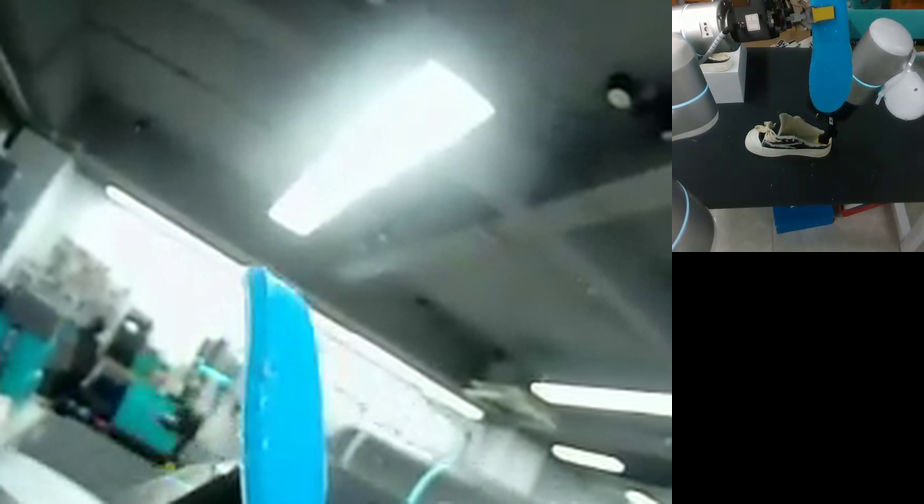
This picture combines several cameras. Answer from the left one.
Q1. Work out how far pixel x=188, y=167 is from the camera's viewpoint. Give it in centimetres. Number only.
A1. 460.7

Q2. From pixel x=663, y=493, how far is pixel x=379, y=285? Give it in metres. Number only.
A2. 4.386

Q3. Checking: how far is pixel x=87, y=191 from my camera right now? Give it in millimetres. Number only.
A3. 4519

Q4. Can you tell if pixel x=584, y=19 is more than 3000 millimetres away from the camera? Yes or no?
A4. no

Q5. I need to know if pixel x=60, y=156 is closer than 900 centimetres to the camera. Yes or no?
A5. yes

